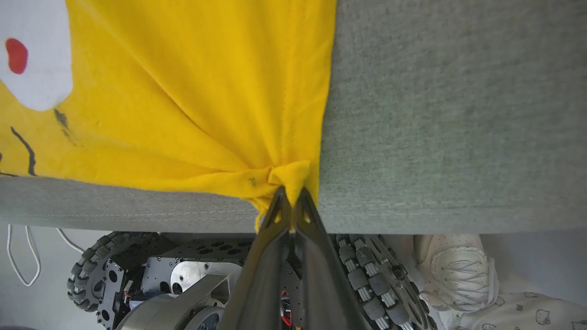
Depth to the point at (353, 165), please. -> The estimated depth of the point at (353, 165) from the camera is 10.2 cm.
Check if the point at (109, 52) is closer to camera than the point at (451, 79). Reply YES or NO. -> NO
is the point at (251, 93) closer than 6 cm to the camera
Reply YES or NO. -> NO
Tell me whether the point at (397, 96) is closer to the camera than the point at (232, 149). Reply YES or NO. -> YES
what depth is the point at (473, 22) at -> The camera's distance to the point at (473, 22) comes out to 7.0 cm.
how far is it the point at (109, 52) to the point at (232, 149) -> From the point at (109, 52) to the point at (232, 149) it is 7.8 cm.
